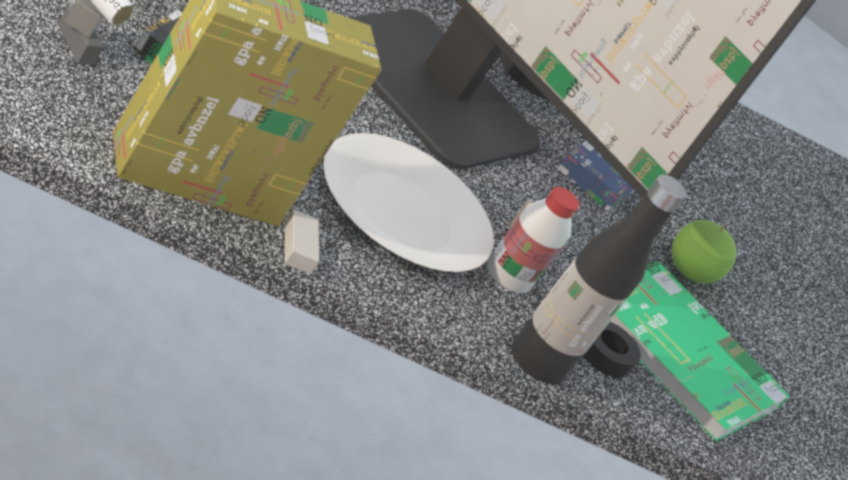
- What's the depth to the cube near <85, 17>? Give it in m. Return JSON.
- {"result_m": 2.21}
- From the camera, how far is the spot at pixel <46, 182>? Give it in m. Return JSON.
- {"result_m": 2.11}
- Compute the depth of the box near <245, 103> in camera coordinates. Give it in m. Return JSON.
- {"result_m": 2.10}
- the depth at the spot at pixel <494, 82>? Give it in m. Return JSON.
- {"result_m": 2.61}
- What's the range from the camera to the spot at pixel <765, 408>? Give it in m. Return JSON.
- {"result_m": 2.38}
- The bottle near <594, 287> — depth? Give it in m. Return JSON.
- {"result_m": 2.18}
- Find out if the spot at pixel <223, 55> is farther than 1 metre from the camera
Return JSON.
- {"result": true}
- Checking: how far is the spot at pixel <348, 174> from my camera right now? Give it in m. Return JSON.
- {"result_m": 2.31}
